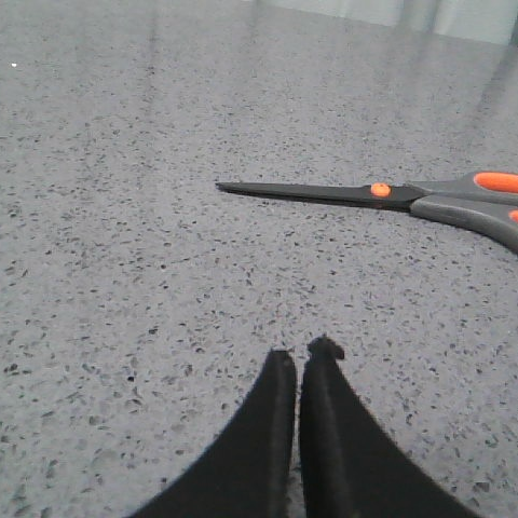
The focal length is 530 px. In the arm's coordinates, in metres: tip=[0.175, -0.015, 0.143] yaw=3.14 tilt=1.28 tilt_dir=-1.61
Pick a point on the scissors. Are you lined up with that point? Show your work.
Scissors: at (510, 207)
Spot straight below the gripper: (273, 485)
Error right in the picture ≈ 0.114 m
Error up in the picture ≈ 0.150 m
Picture right, in the arm's axes = (cos(yaw), sin(yaw)) = (cos(3.14), sin(3.14)) = (-1.000, 0.002)
Picture up, in the arm's axes = (-sin(yaw), cos(yaw)) = (-0.002, -1.000)
Move = error right × picture right + error up × picture up = 0.114 × (-1.000, 0.002) + 0.150 × (-0.002, -1.000) = (-0.114, -0.150) m
Target = tip + move = (0.175, -0.015) + (-0.114, -0.150) = (0.061, -0.165) m
Length of the move = √((-0.114)² + (-0.150)²) = 0.188 m
Lined up (within 0.02 m)? 0.188 ≥ 0.02, so no
